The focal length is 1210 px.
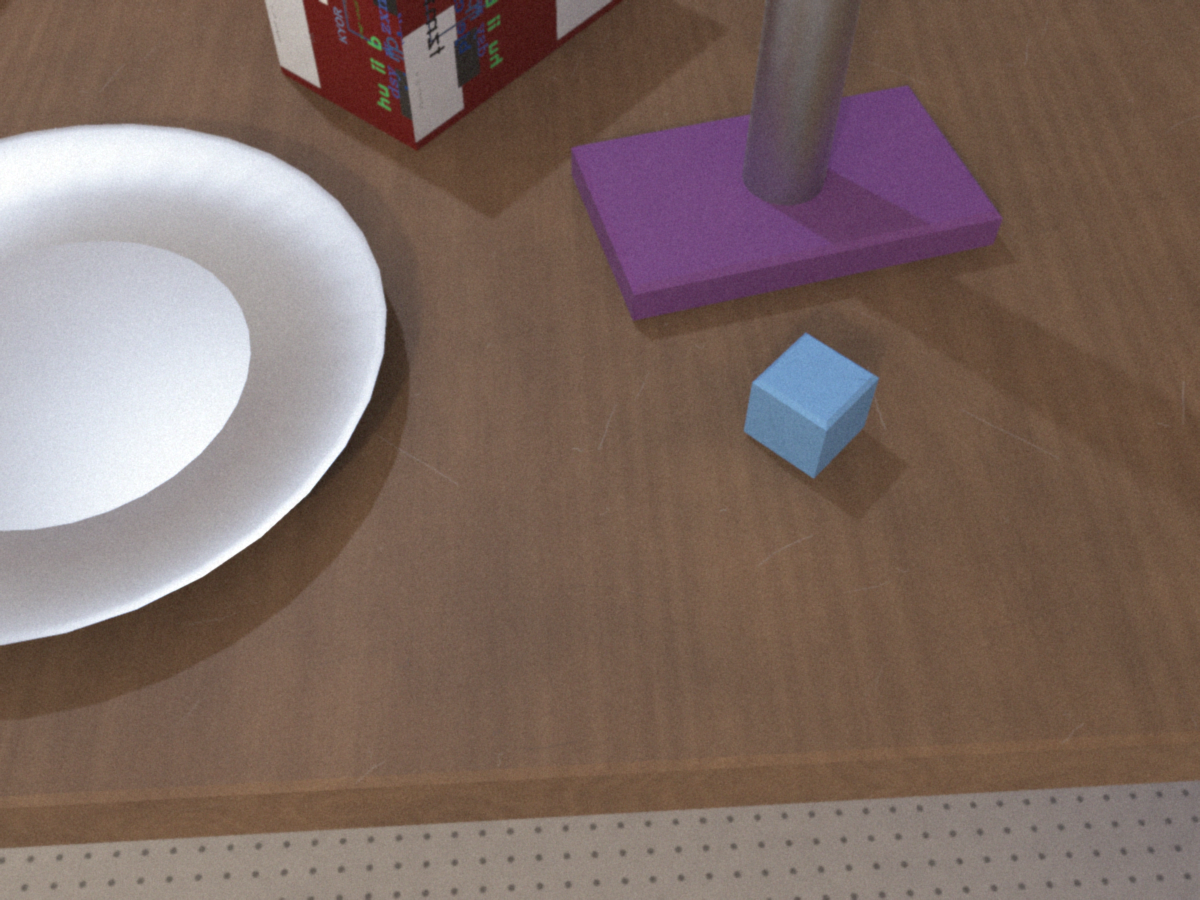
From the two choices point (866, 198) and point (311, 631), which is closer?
point (311, 631)

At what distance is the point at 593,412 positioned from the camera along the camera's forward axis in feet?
1.12

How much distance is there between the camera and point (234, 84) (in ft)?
1.41

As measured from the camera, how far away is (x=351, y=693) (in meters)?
0.29

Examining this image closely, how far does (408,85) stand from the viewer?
1.268ft

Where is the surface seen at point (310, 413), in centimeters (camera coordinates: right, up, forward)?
(-7.8, 1.0, 32.5)

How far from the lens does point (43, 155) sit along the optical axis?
1.257 feet

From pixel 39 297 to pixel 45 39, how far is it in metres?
0.14

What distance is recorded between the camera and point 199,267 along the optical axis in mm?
369

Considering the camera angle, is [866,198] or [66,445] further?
[866,198]

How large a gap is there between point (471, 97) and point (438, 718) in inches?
8.87

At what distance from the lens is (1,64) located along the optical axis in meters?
0.43

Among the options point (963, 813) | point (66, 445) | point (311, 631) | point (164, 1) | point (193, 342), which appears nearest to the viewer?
point (311, 631)

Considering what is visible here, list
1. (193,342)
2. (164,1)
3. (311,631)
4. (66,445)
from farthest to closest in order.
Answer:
(164,1), (193,342), (66,445), (311,631)

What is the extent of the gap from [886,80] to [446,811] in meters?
0.30

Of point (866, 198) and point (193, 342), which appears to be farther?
point (866, 198)

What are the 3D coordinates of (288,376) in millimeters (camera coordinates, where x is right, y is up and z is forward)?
(-86, 20, 336)

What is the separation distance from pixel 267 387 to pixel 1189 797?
842 mm

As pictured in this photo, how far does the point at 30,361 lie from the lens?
0.35 metres

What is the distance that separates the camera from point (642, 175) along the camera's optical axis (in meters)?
0.38

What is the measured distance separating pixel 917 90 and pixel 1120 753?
0.24 meters

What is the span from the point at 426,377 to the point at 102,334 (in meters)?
0.10

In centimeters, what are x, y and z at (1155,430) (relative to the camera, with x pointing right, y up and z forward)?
(15.6, 0.5, 34.1)
